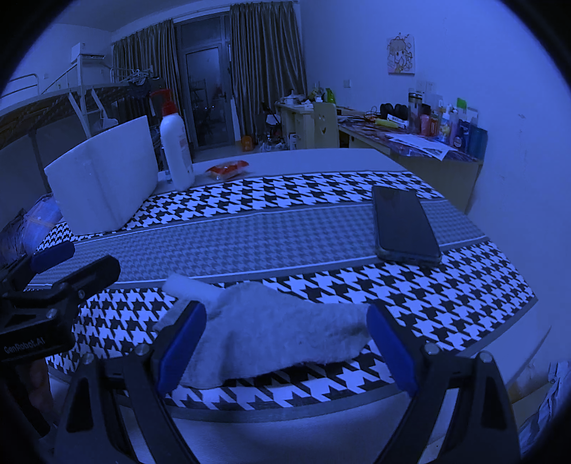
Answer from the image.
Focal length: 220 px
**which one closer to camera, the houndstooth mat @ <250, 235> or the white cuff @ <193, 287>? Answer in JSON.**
{"result": "white cuff"}

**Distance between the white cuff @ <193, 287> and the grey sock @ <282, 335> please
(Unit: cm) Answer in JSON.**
{"result_cm": 9.2}

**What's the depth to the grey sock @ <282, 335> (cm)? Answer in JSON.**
{"result_cm": 13.0}

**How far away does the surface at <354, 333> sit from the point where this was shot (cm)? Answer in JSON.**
{"result_cm": 13.1}

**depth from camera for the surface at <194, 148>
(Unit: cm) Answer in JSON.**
{"result_cm": 332.7}

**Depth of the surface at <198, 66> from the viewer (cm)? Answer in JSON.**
{"result_cm": 254.6}

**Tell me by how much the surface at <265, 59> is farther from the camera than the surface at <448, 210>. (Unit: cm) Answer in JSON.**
{"result_cm": 228.4}

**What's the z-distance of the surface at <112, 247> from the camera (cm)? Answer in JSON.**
{"result_cm": 24.7}

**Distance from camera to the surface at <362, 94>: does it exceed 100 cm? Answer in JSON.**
{"result": true}

